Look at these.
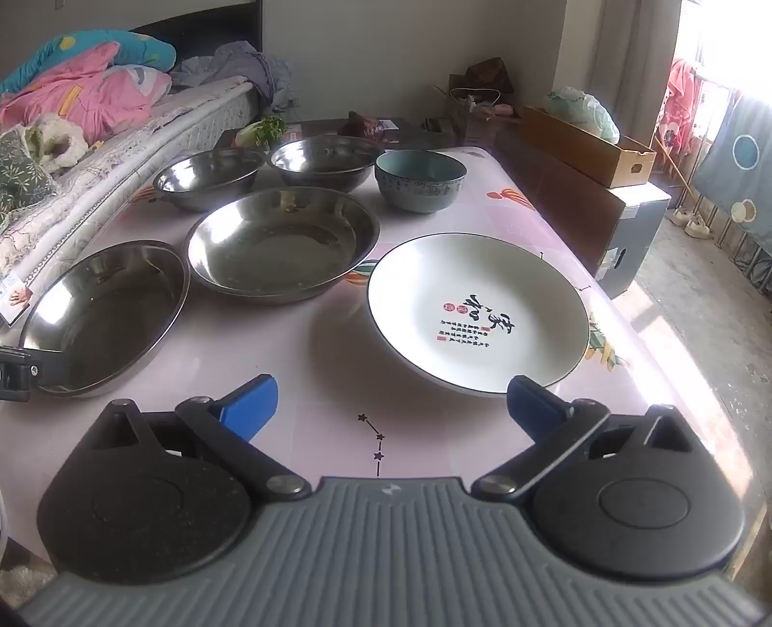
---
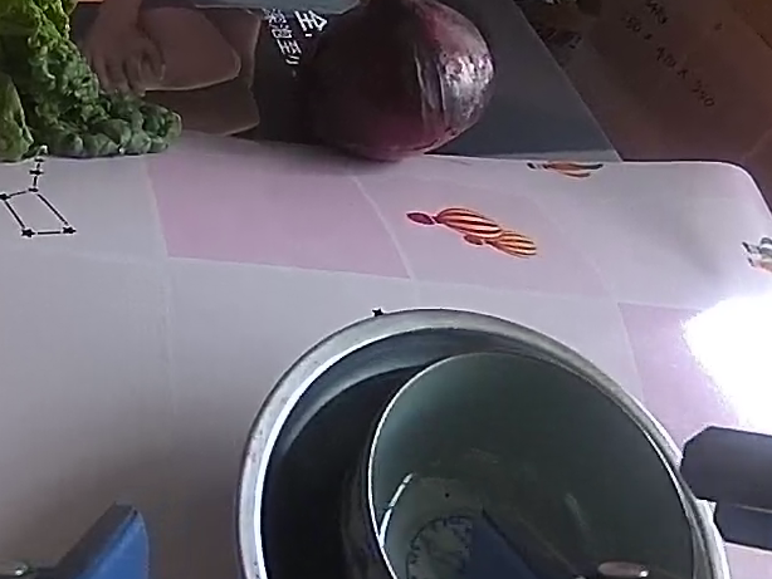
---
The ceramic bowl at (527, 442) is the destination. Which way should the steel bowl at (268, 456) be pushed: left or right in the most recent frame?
Right

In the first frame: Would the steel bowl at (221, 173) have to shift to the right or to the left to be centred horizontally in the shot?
Right

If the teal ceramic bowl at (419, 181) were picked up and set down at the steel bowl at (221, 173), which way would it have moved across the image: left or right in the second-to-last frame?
Left

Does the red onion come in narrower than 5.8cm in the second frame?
No

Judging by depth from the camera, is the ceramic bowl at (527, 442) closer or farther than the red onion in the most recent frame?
Closer

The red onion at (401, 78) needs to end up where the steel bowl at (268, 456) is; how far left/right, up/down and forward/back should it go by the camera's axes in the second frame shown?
Left: 5.6cm, then down: 15.4cm, then back: 18.9cm

